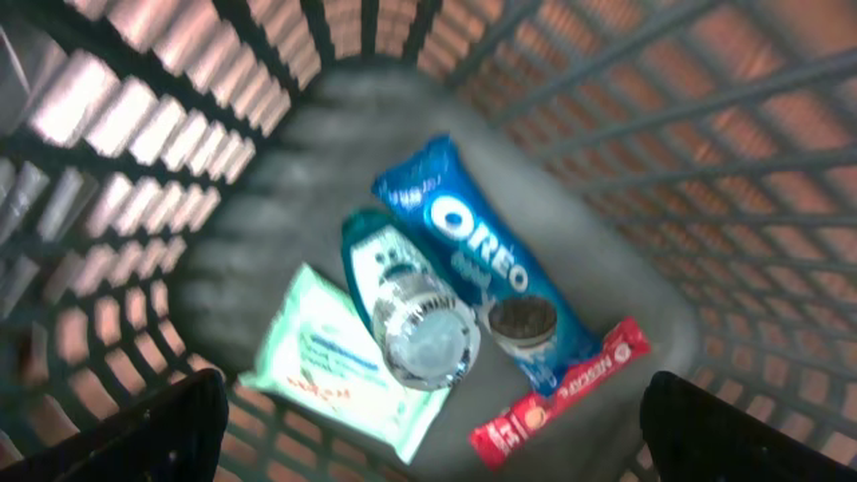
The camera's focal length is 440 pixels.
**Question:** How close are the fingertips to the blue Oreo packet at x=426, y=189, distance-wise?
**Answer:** 19.2 centimeters

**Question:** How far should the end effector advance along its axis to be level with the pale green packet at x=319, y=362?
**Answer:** 14.1 centimeters

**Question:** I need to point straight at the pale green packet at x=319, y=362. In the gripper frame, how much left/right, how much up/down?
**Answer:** left 7.0 centimeters, then down 11.6 centimeters

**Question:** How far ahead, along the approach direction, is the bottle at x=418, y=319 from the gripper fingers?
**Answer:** 3.8 centimeters

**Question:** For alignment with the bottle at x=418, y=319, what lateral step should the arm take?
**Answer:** left 0.3 centimeters

